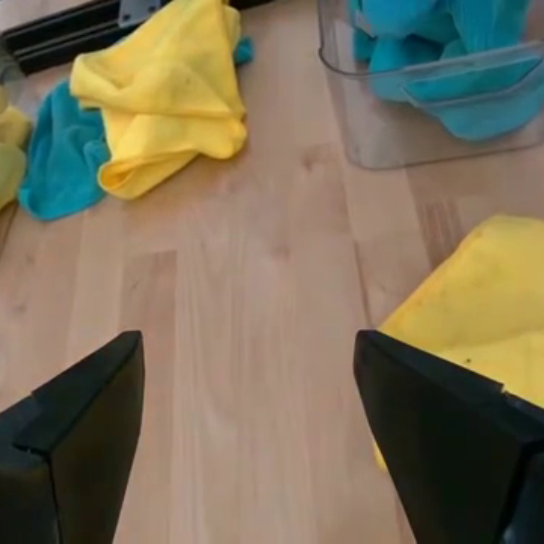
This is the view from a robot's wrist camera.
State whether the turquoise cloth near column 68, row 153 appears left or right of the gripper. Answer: Left
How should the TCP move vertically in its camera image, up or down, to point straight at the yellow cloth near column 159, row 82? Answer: Up
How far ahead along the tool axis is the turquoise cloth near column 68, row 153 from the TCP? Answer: 39.7 cm
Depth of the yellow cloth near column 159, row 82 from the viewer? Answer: 41.7 cm
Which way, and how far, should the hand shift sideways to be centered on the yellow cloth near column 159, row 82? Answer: 5.0 cm left
